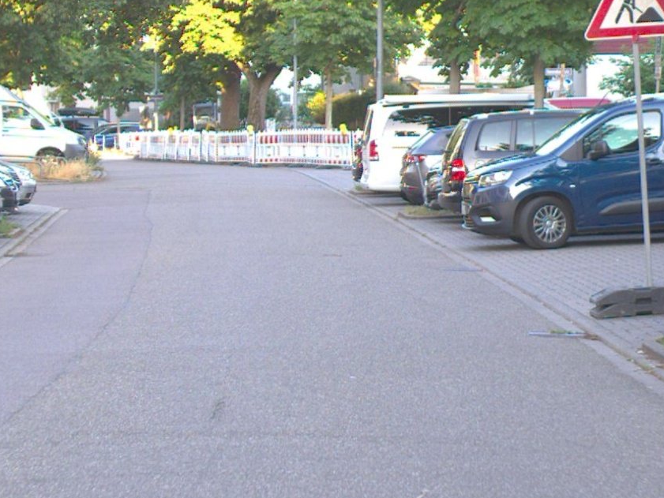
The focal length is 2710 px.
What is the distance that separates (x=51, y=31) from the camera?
3111 inches

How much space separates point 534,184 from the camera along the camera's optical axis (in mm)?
32355

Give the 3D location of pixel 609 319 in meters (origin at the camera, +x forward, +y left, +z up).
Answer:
(21.63, -2.22, -0.56)

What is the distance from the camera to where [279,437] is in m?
13.3

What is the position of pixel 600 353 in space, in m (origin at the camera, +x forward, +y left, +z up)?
(18.62, -1.85, -0.72)

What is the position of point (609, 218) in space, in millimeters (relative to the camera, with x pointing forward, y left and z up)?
(32426, -3326, 369)

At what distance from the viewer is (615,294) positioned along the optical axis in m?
24.3

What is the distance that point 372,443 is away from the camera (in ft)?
42.7

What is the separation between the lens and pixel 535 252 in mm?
30804

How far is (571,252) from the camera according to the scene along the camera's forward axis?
30371 mm

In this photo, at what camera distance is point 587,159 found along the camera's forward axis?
106 feet

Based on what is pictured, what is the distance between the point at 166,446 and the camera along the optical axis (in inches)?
510
